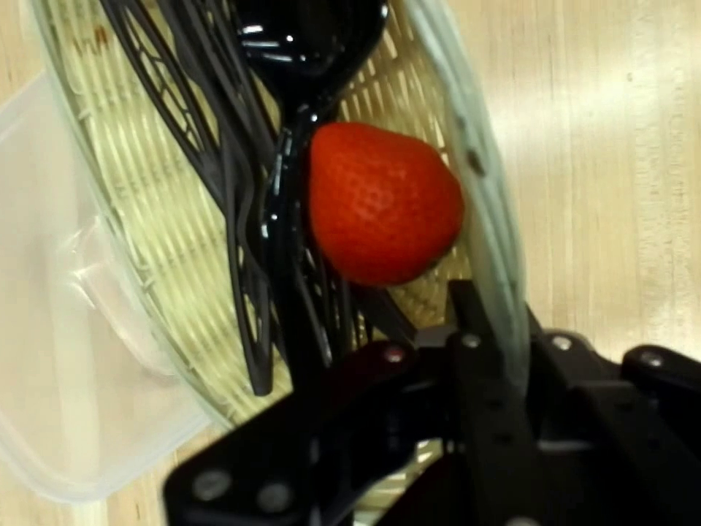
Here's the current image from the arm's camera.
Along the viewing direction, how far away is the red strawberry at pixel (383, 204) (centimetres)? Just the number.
15.0

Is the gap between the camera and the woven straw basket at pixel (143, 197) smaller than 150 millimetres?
No

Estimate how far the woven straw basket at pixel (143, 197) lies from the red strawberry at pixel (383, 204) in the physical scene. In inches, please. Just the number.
4.5

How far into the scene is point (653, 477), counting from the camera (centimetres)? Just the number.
7.4

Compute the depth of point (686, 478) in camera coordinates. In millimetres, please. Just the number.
73

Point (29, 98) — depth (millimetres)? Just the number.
364

